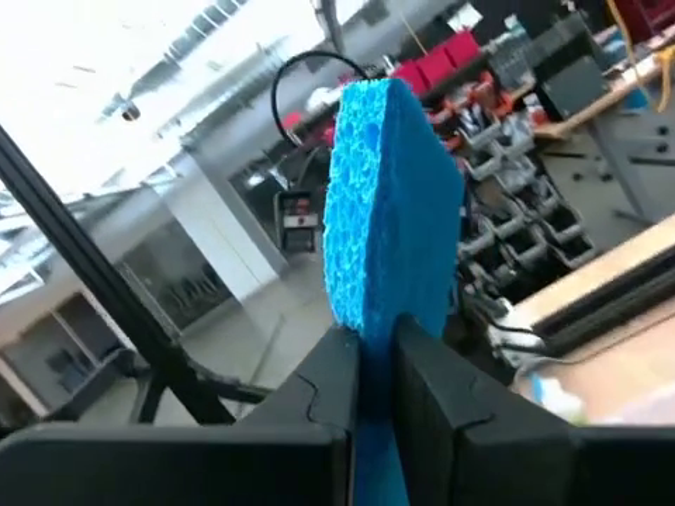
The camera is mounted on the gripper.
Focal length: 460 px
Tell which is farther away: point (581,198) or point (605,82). Point (581,198)
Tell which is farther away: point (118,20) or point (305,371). Point (118,20)
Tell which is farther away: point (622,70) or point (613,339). Point (622,70)
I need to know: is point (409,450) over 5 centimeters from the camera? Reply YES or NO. YES
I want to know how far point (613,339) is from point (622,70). About 199 centimeters
